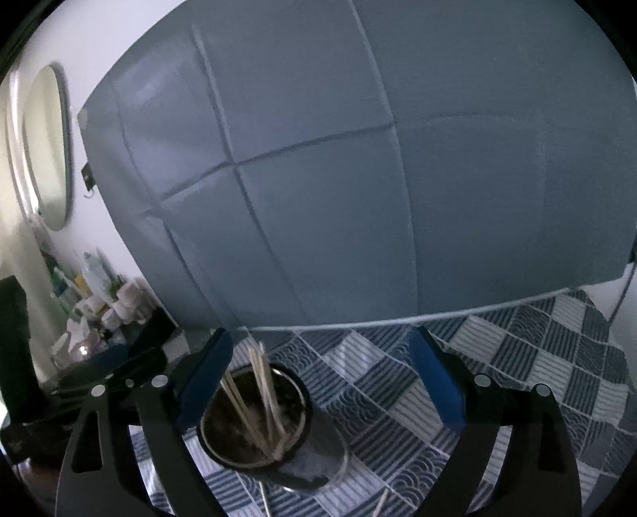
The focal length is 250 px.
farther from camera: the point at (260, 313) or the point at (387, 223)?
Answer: I think the point at (260, 313).
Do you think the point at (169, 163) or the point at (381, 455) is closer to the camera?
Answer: Should be the point at (381, 455).
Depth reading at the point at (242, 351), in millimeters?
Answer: I'd estimate 451 mm.
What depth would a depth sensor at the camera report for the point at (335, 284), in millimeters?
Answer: Maybe 384 mm.
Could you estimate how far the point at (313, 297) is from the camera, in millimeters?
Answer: Depth: 410 mm.
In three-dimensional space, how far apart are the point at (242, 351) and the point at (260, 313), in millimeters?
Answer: Somewhere around 88 mm.
